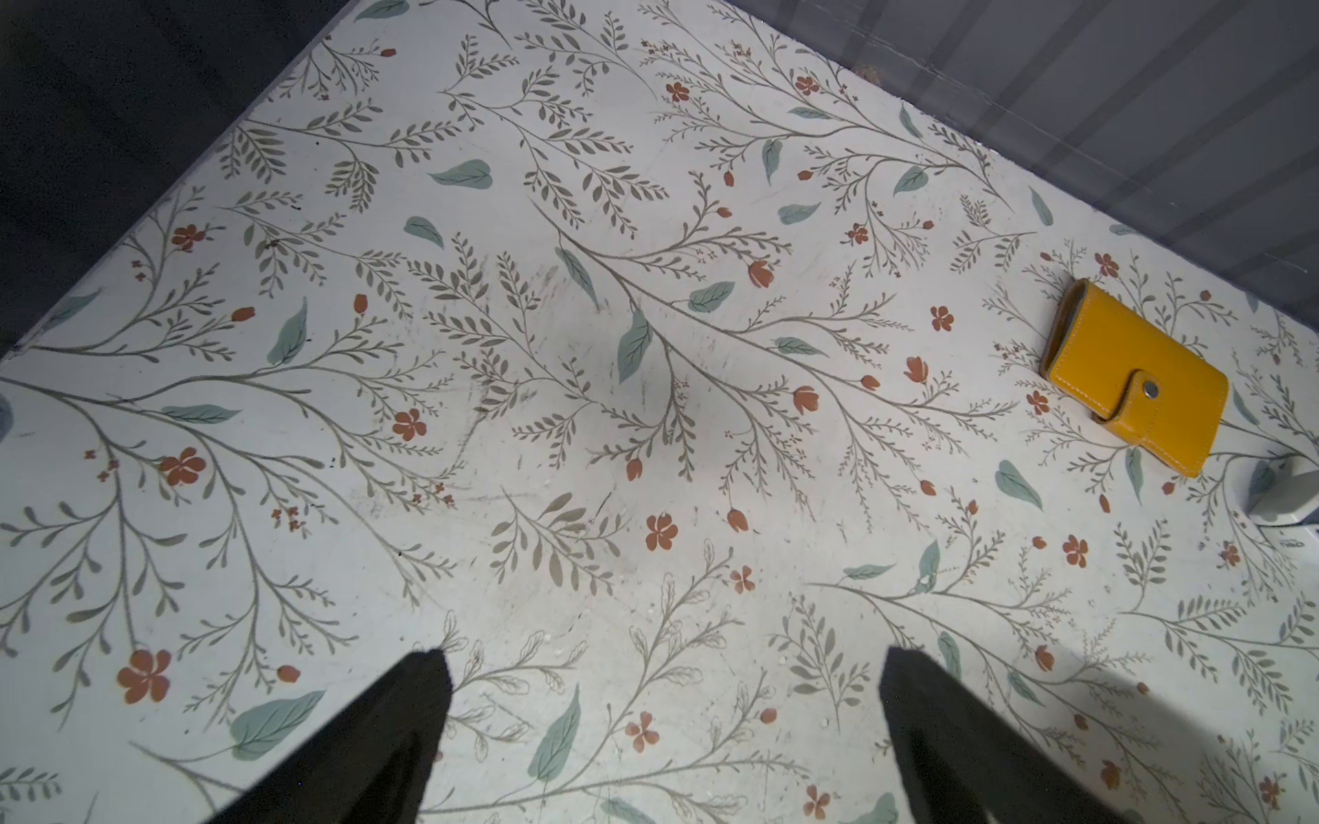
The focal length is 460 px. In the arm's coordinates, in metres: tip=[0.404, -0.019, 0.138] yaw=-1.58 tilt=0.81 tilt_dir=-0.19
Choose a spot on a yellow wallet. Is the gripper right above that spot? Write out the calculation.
Yellow wallet: pixel (1135, 378)
Going straight down, the gripper lands at: (610, 622)
Offset right in the picture ≈ 0.304 m
Offset up in the picture ≈ 0.120 m
Picture right, in the arm's axes = (cos(yaw), sin(yaw)) = (cos(-1.58), sin(-1.58)) = (-0.009, -1.000)
Picture up, in the arm's axes = (-sin(yaw), cos(yaw)) = (1.000, -0.009)
Move = offset right × picture right + offset up × picture up = 0.304 × (-0.009, -1.000) + 0.120 × (1.000, -0.009) = (0.117, -0.305) m
Goal = tip + move = (0.404, -0.019) + (0.117, -0.305) = (0.521, -0.324) m
Distance to move = √(0.117² + (-0.305)²) = 0.327 m
Lined up (within 0.02 m)? 0.327 ≥ 0.02, so no
